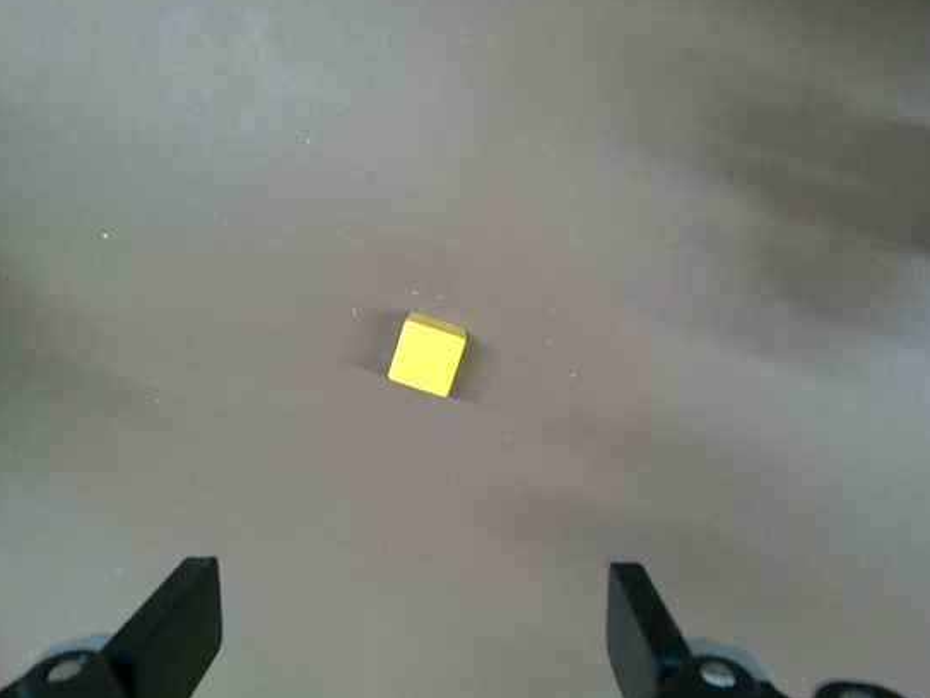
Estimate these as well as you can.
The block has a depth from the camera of 513 mm.
